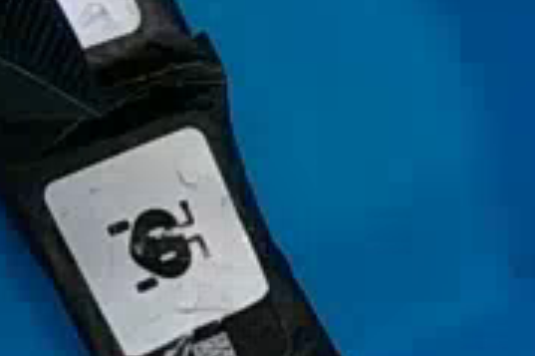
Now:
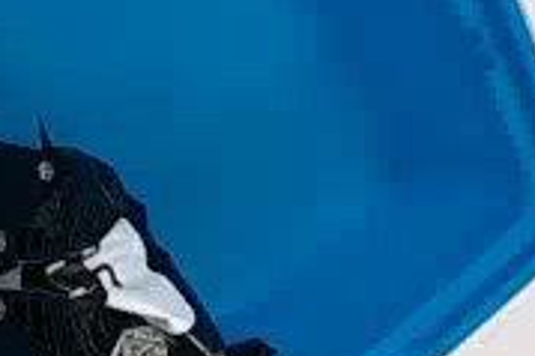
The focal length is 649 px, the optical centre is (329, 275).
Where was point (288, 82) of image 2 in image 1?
[448, 178]
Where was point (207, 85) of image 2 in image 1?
[382, 171]
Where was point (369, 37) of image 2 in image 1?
[528, 155]
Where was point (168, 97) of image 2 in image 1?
[349, 176]
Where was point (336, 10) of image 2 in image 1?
[503, 127]
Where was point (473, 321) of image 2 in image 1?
out of view
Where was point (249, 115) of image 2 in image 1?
[411, 201]
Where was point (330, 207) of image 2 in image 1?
[461, 291]
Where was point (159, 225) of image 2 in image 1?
[319, 281]
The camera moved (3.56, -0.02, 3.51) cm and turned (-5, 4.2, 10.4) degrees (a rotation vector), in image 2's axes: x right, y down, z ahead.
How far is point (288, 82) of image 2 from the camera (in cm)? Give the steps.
Match in image 1: (448, 178)
Lens distortion: small
With the camera's turn undone = (448, 178) rotated by (5, -4.2, -10.4) degrees = (377, 105)
Shift in x = 377 - 288 = 89 px
Pixels from centre = 377 - 329 = 48 px
Depth = (focal length * move right - pixels from centre * move ahead) / shift = (649 * 3.56 - 48 * 3.51) / 89 = (2310.44 - 168.48) / 89 = 2141.96 / 89 = 24.1 cm
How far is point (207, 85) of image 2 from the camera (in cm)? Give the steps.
Match in image 1: (382, 171)
Lens distortion: small
With the camera's turn undone = (382, 171) rotated by (5, -4.2, -10.4) degrees = (310, 109)
Shift in x = 310 - 207 = 103 px
Pixels from centre = 310 - 329 = -19 px
Depth = (focal length * move right - pixels from centre * move ahead) / shift = (649 * 3.56 - (-19) * 3.51) / 103 = (2310.44 - (-66.69)) / 103 = 2377.13 / 103 = 23.1 cm
